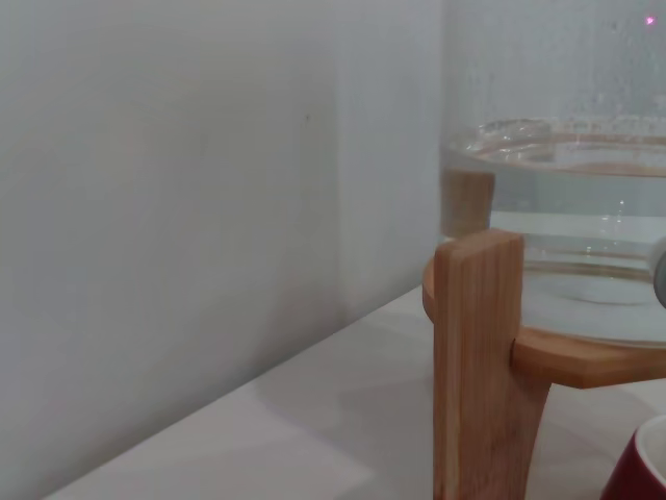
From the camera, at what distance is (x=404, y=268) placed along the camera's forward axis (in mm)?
541

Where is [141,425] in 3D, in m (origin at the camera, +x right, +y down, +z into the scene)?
(-0.107, 0.100, 0.369)

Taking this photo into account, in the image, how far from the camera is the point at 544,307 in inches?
9.57

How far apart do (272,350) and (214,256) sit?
9.2 cm

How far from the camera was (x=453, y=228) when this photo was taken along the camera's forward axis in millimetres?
265

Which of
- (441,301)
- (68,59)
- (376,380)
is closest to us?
(441,301)

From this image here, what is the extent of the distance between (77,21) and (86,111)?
4.0cm

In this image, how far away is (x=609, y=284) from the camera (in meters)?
0.230

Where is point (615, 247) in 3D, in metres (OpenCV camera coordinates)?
(0.102, -0.002, 0.224)

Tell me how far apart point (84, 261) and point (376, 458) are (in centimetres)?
18.1

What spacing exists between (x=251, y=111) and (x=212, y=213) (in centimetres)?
6.5

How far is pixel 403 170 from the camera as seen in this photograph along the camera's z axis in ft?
1.674

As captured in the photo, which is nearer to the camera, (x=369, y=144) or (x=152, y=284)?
(x=152, y=284)

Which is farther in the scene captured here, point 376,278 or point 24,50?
point 376,278

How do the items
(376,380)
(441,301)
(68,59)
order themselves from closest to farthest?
(441,301)
(68,59)
(376,380)

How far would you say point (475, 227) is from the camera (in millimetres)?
254

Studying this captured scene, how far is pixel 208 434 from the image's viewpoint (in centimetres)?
36.1

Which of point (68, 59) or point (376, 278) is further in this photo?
point (376, 278)

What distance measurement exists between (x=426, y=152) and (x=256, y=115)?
19.5 cm

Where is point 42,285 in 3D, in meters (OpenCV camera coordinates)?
(-0.136, 0.016, 0.307)

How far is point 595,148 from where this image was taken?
0.795 feet

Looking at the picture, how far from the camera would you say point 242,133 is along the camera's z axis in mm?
377

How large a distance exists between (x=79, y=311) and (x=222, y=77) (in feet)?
0.487
